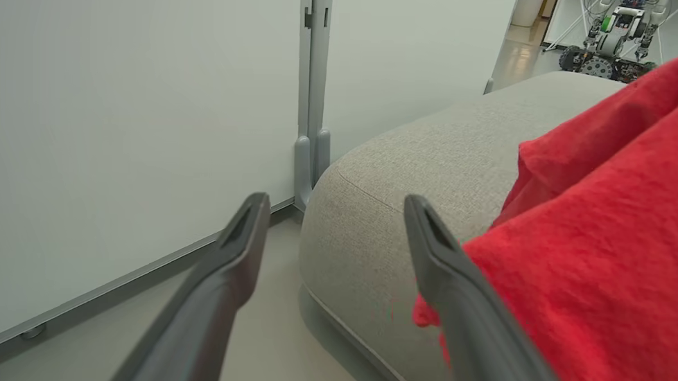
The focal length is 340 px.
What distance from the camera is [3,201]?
1.333 ft

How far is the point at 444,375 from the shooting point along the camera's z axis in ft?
1.27

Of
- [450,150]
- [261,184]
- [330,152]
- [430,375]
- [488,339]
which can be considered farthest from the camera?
[330,152]

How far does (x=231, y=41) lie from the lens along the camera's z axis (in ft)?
1.78

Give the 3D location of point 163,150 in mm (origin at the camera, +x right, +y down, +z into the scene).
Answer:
(-284, -65, 540)

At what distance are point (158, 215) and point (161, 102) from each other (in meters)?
0.20

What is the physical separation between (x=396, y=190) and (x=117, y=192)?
426 millimetres

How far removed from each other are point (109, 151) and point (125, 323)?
0.32 m

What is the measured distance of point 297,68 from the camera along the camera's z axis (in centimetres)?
67.0

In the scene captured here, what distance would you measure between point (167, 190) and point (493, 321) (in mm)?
605

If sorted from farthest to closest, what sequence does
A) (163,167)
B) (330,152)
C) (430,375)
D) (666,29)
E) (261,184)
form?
(666,29)
(330,152)
(261,184)
(163,167)
(430,375)

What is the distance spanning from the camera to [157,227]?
592mm

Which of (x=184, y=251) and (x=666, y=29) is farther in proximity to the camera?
(x=666, y=29)

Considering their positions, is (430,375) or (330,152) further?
(330,152)

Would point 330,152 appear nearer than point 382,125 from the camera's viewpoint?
Yes

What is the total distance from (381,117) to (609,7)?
2743 mm

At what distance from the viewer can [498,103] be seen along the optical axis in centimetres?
68.4

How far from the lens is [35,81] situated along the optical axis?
379 mm

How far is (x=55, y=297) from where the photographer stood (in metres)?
0.51

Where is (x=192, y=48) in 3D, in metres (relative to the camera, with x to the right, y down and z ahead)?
(-0.222, -0.216, 0.502)

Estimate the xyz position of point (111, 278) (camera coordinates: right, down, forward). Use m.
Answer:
(-0.392, 0.152, 0.569)

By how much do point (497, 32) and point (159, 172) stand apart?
125.0 centimetres

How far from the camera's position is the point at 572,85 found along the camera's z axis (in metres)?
0.88
